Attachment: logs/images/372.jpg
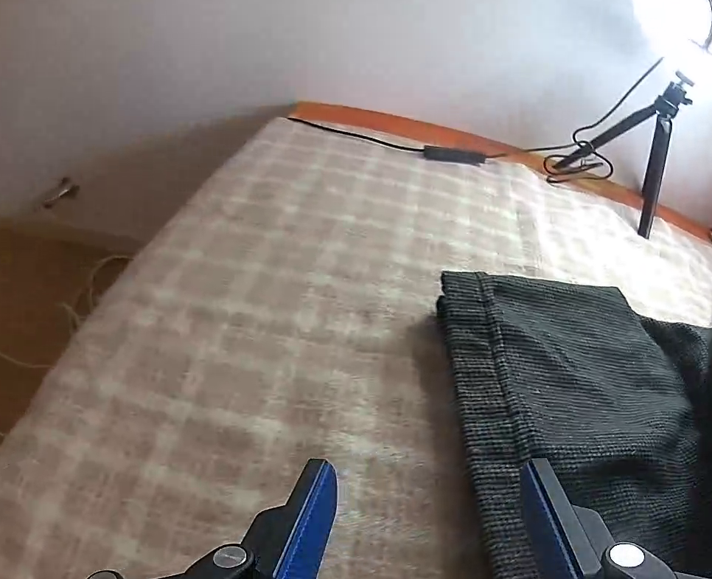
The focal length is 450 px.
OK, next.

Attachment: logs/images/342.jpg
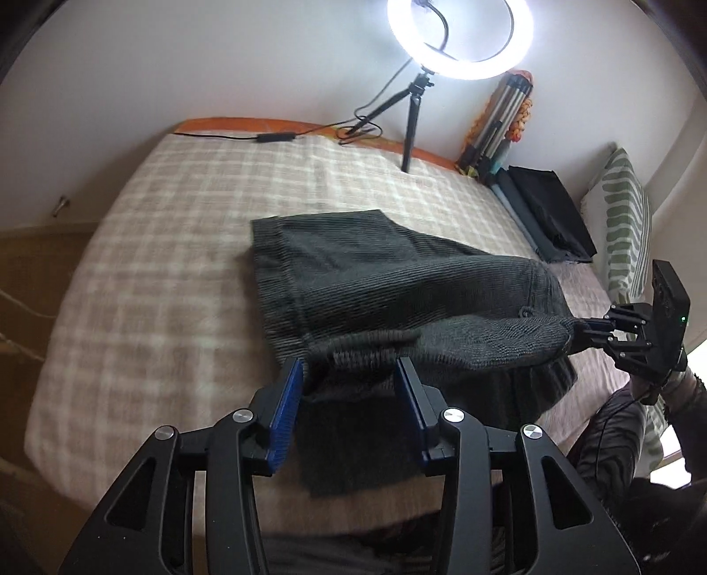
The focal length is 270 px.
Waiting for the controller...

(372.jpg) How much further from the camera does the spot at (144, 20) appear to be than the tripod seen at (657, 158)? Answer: Approximately 4.3 inches.
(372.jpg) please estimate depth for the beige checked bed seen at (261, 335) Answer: Approximately 10.4 inches.
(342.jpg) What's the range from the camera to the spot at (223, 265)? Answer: Approximately 9.6 inches.
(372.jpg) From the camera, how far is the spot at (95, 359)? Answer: Approximately 9.3 inches.
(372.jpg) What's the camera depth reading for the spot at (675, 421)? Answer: Approximately 9.1 inches.
